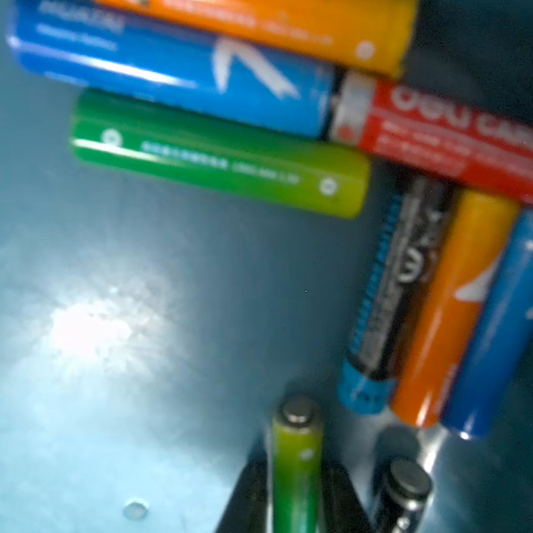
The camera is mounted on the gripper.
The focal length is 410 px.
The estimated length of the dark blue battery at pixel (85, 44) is 4 cm.
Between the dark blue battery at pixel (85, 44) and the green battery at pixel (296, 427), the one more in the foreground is the dark blue battery.
